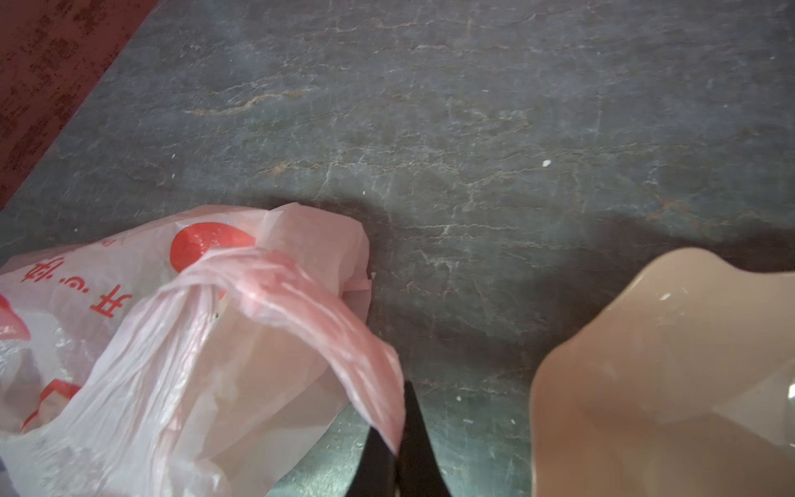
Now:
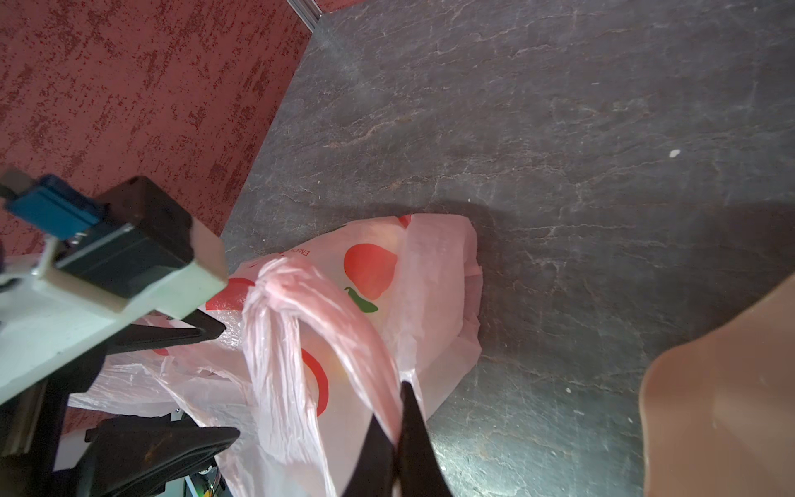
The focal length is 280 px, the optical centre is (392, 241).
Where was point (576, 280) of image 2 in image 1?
[467, 280]
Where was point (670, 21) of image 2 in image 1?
[542, 48]
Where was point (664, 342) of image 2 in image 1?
[540, 339]
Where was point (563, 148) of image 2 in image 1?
[457, 148]
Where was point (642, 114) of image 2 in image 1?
[522, 125]
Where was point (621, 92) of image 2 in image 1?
[506, 103]
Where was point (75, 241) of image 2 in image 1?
moved
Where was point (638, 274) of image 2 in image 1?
[519, 274]
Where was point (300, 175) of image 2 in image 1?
[146, 144]
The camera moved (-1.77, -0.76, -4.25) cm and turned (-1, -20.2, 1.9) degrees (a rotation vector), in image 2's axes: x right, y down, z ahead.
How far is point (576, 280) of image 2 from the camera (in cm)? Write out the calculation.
Match in image 1: (467, 280)
Lens distortion: small
With the camera's turn undone = (467, 280) rotated by (1, 20.2, -1.9) degrees = (591, 277)
Shift in x = 591 − 576 = 15 px
Pixels from centre = 591 − 392 = 199 px
Depth = (focal length × move right − pixels from centre × move ahead) ÷ shift = (280 × (-1.77) − 199 × (-4.25)) ÷ 15 = (-495.6 − (-845.75)) ÷ 15 = 350.15 ÷ 15 = 23.3 cm
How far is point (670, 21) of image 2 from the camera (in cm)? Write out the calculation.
Match in image 1: (542, 48)
Lens distortion: small, but non-square pixels can throw off triangulation
Depth ≈ 26.0 cm
